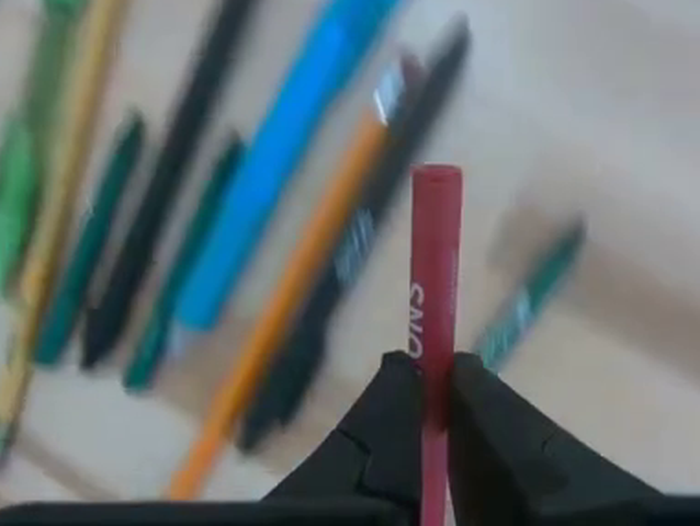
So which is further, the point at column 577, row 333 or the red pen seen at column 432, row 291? The point at column 577, row 333
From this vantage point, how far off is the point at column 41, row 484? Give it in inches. Roughly 8.0 inches
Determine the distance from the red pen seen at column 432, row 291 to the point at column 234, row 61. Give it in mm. Roughly 127 millimetres
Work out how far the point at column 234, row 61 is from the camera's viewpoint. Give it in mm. Roughly 191 millimetres
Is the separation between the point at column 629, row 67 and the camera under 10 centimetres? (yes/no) No
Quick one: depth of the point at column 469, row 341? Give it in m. Roughly 0.180 metres
